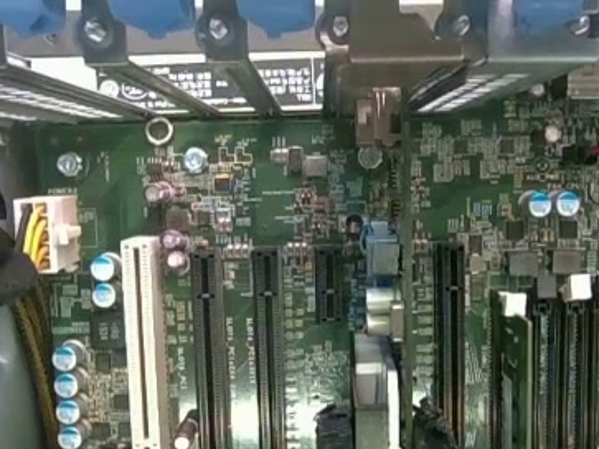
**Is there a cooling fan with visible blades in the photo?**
No, there isn't.

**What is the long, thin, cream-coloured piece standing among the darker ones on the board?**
It is an expansion card slot.

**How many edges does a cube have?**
A cube has twelve edges.

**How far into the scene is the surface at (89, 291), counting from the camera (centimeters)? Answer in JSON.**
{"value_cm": 22}

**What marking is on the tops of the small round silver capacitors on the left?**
Their tops are partly coloured blue.

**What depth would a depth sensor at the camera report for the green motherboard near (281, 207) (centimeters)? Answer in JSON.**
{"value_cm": 22}

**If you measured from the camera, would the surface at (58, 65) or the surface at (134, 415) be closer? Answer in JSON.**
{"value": "surface at (58, 65)"}

